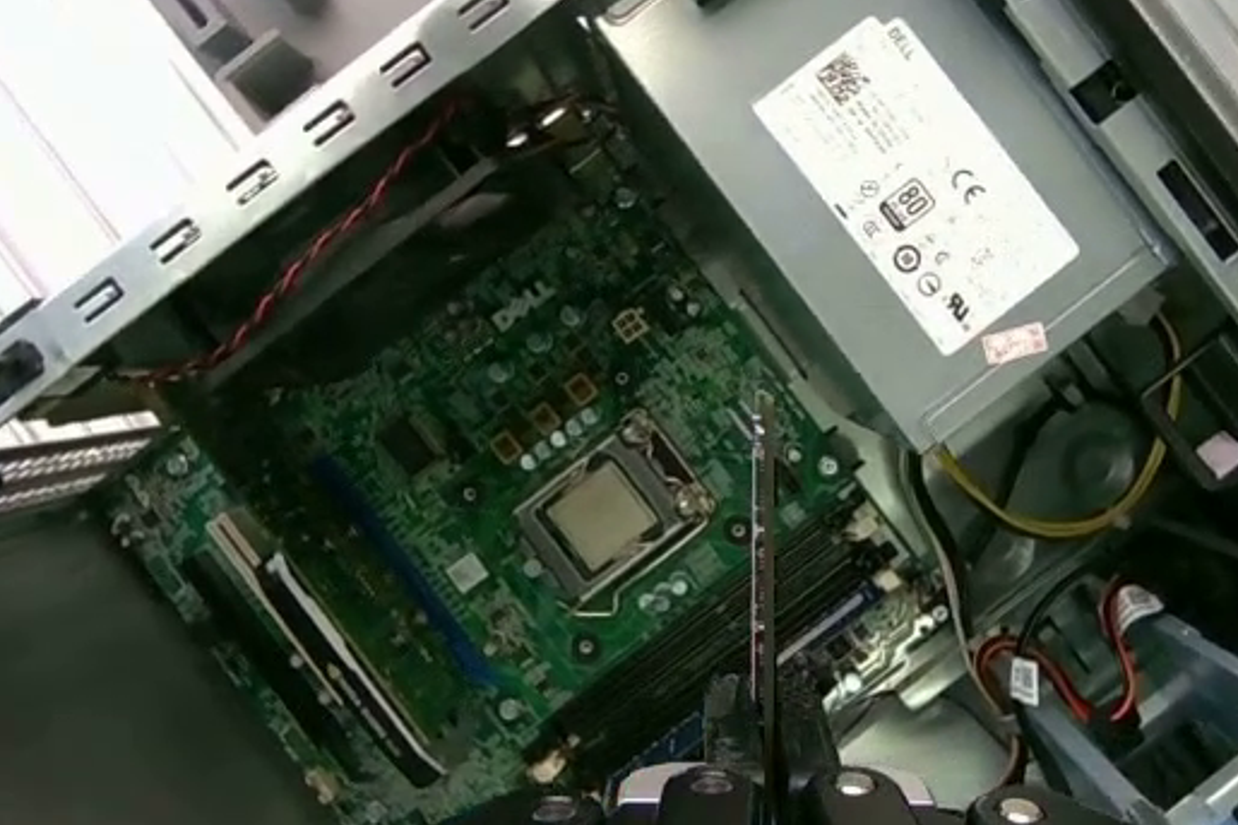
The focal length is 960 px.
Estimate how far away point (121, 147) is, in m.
0.39
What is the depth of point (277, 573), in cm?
30.6
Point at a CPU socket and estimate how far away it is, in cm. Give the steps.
Position in the image: (628, 501)
Edges: (551, 571), (681, 460)
Size in the image = sqrt((681 - 551)**2 + (571 - 460)**2) = 171 px
Physical size ~ 6.6 cm
Depth = focal length * physical size / size in the image = 960 * 6.6 / 171 = 37.1 cm
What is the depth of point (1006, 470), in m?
0.38
